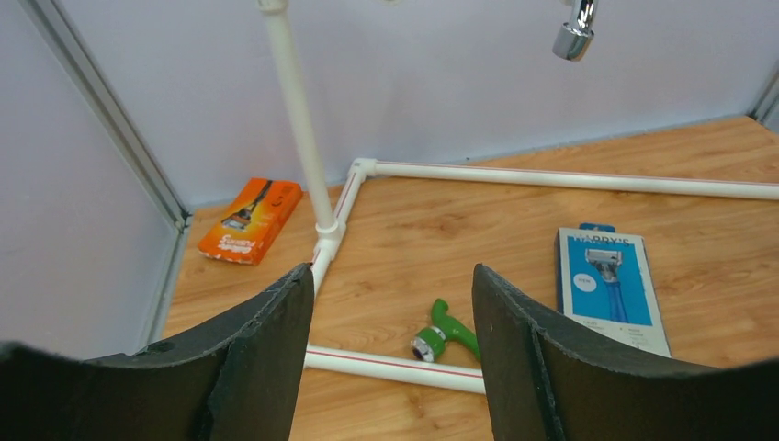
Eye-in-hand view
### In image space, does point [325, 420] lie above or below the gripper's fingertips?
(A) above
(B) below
(B) below

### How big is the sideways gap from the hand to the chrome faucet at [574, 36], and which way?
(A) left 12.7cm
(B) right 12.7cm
(B) right 12.7cm

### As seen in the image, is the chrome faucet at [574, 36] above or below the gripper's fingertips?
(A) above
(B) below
(A) above

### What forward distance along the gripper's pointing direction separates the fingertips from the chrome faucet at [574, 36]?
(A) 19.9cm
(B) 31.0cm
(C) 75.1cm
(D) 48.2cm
(A) 19.9cm

